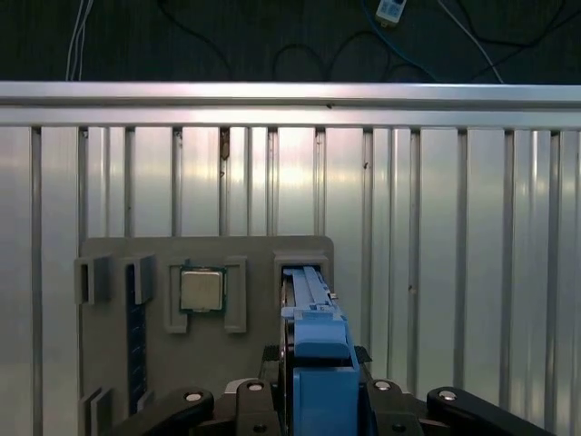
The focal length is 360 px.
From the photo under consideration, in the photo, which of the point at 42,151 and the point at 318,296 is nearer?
the point at 318,296

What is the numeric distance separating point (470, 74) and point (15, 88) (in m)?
1.222

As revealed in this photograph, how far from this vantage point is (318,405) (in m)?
0.116

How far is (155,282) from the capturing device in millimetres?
290

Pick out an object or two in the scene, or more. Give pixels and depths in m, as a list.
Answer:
- disk (313, 331): 0.125 m
- processor chip (201, 291): 0.281 m

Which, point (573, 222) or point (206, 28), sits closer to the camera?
point (573, 222)

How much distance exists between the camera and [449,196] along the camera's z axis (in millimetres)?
304

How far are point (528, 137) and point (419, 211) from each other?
4.42 inches

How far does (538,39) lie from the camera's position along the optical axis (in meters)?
1.141

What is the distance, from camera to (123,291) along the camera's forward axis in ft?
0.934

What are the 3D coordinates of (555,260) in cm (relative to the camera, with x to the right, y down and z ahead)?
(22.8, 3.2, 30.5)

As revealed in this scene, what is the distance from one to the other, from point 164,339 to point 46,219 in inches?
5.64

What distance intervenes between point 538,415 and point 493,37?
1.211 m

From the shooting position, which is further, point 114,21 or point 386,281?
point 114,21

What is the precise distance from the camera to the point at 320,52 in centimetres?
113.5

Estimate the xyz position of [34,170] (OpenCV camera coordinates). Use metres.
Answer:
(-0.217, -0.045, 0.303)

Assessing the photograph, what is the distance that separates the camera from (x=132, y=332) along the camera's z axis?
0.895 ft

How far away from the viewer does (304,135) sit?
0.991ft
